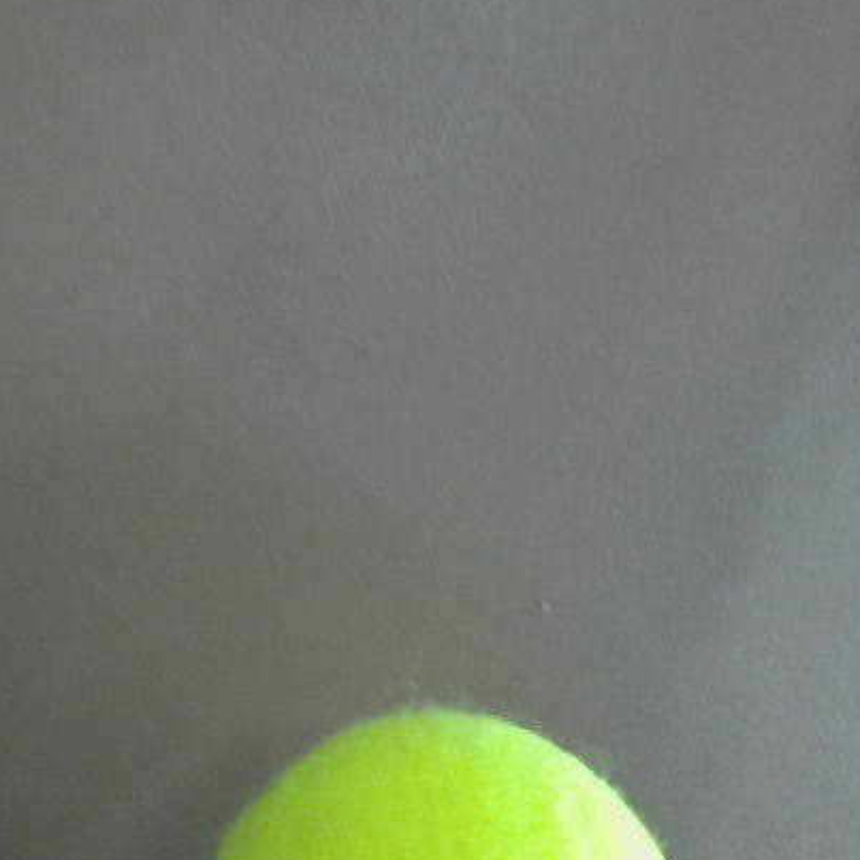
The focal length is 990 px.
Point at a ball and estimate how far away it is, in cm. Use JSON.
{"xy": [434, 824], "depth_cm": 13.2}
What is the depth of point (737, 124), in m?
0.21
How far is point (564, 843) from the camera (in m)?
0.13
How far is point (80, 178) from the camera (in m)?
0.18
